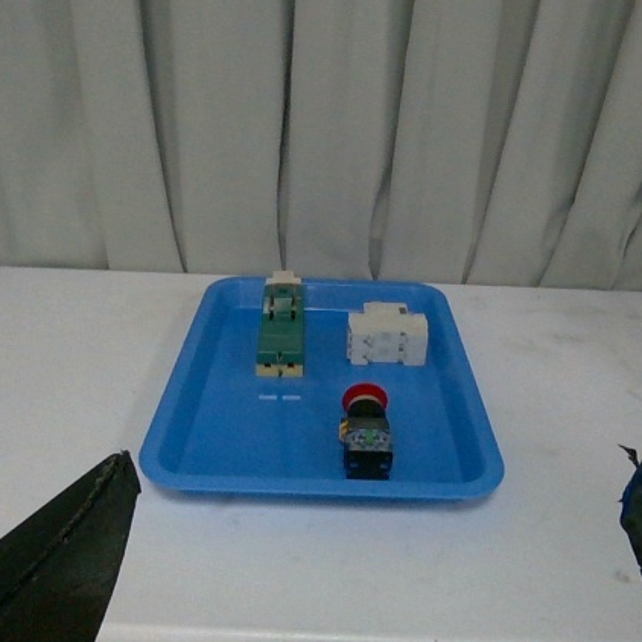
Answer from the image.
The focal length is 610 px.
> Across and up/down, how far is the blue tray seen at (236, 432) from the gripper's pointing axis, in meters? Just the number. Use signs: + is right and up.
[-0.076, -0.254]
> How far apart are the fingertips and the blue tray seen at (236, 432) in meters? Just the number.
0.413
